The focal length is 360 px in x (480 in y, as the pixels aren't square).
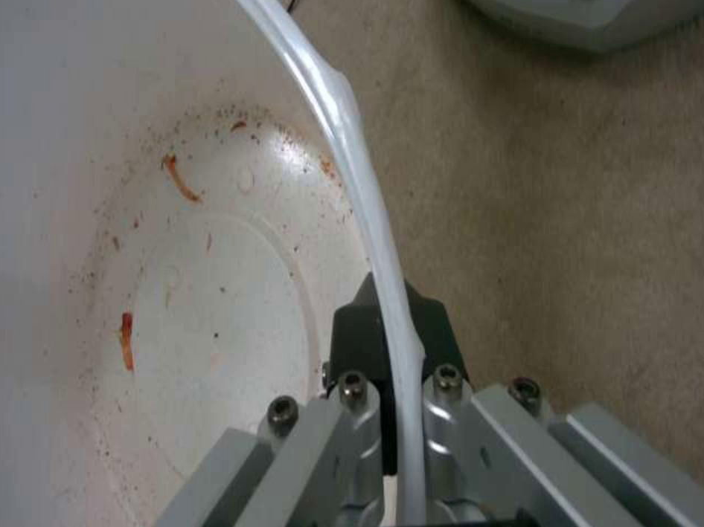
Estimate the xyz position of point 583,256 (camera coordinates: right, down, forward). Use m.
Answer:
(0.389, -0.009, 0.610)

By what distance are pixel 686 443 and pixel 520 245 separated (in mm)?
338

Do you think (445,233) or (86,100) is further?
(445,233)

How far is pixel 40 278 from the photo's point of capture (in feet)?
0.63

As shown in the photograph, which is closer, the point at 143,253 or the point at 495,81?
the point at 143,253

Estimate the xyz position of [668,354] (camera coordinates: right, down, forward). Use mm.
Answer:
(499, 108, 569)

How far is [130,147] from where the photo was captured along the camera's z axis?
0.641 feet

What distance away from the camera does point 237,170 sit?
19.7 centimetres

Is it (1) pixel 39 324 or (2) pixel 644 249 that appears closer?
(1) pixel 39 324

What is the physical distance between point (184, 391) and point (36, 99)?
12.9cm

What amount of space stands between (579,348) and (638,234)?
16.5cm

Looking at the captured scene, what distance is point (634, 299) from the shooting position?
583 millimetres

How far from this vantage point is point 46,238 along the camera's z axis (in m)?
0.19

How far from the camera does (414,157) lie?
0.73 meters

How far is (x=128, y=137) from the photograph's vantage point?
193mm

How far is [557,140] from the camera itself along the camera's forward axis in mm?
619

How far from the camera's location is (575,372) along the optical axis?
2.052 feet

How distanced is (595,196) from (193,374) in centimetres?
64.3

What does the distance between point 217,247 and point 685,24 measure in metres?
0.71

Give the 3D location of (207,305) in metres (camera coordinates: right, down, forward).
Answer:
(-0.081, 0.018, 0.204)

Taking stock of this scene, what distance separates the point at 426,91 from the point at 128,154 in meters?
0.61
